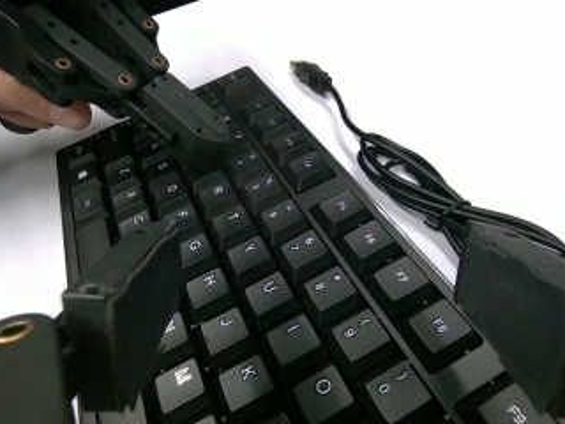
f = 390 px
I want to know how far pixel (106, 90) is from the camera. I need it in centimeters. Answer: Roughly 15.8 cm.
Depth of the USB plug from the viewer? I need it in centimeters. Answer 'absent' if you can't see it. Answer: Roughly 24.1 cm from the viewpoint.
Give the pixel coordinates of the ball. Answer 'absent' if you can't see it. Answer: absent
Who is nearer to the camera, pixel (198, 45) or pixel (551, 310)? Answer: Going with pixel (551, 310).
